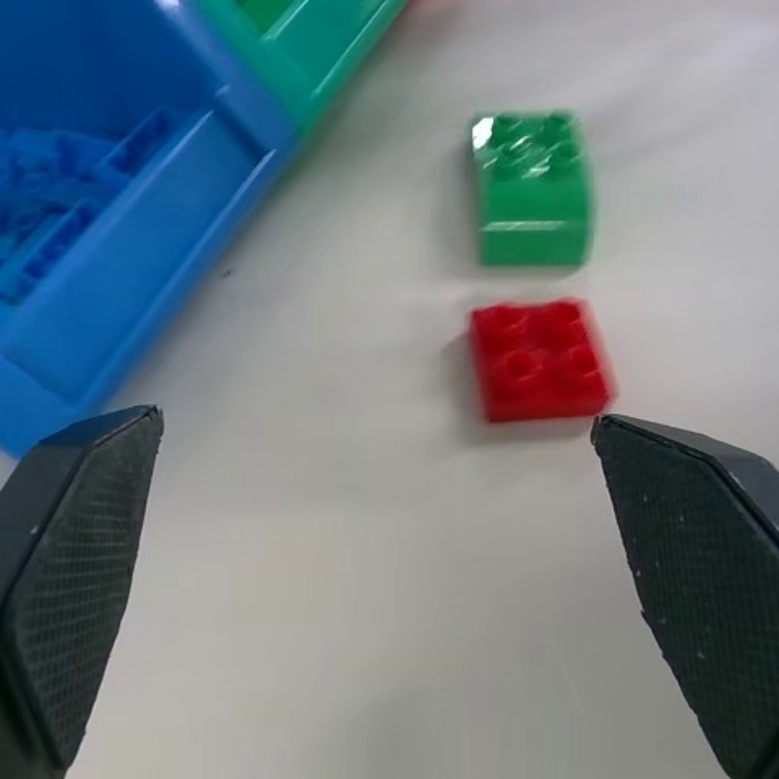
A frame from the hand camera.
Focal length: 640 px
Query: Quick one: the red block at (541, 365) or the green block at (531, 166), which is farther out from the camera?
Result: green block
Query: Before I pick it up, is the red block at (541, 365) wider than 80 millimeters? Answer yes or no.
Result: No.
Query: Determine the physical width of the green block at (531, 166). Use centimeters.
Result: 3.2
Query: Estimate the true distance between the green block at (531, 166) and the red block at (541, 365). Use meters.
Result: 0.074
